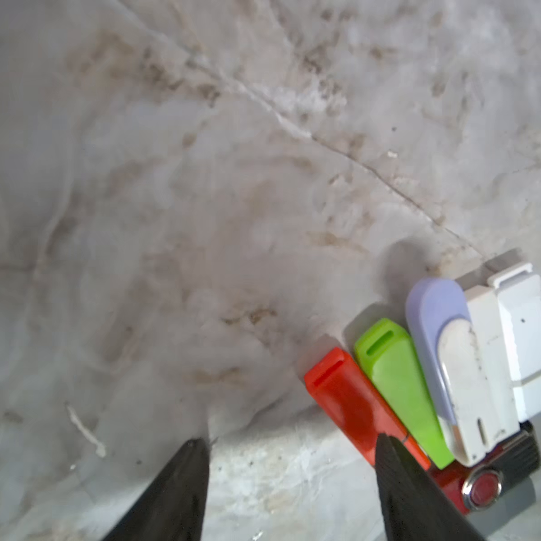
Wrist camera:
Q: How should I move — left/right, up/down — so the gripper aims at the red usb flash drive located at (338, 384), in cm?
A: Slide 1.3 cm to the right and 2.3 cm up.
